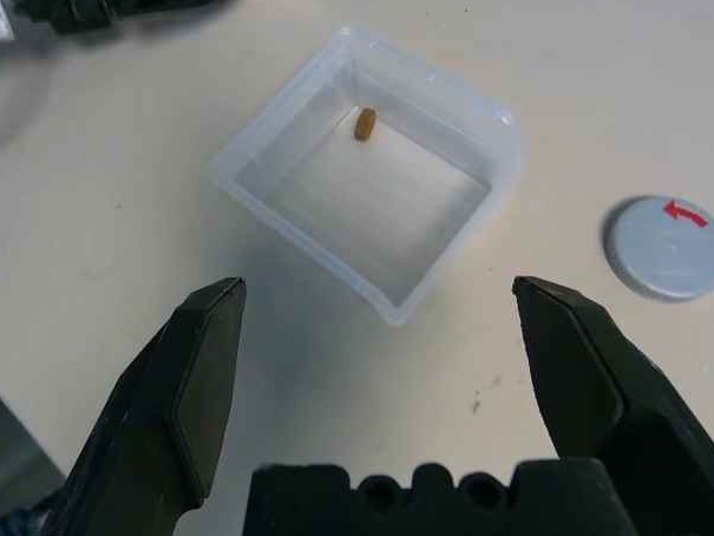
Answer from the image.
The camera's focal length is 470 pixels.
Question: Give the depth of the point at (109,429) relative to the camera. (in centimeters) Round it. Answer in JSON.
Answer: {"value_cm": 7}

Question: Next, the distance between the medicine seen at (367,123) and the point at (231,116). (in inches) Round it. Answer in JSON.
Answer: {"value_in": 3}

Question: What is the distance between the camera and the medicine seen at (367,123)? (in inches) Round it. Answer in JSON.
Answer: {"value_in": 10}

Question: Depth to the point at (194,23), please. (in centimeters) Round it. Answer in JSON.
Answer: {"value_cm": 30}

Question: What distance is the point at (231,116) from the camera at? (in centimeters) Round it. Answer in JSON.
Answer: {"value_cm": 27}

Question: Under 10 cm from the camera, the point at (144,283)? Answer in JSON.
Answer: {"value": false}

